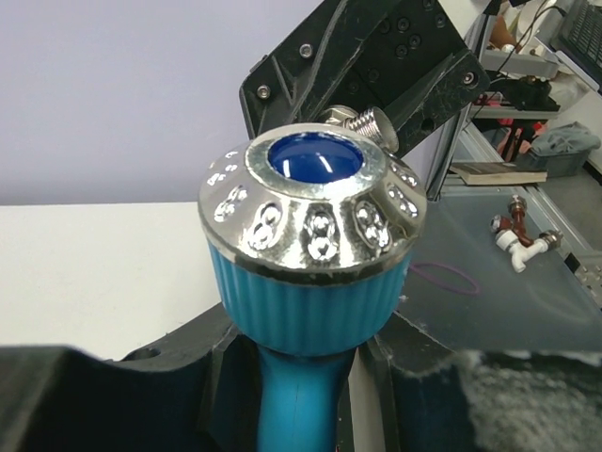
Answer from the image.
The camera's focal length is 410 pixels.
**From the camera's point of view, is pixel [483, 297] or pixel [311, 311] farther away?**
Pixel [483, 297]

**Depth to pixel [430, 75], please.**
About 0.206 meters

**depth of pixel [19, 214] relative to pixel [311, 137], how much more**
About 0.722 meters

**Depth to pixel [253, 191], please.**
About 0.074 meters

